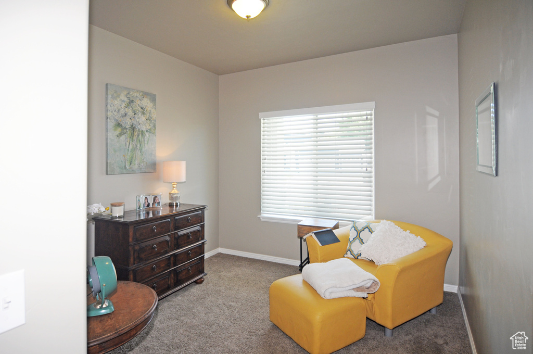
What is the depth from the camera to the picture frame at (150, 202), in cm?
348.2
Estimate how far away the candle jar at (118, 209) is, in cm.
294.1
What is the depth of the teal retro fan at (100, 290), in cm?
155.9
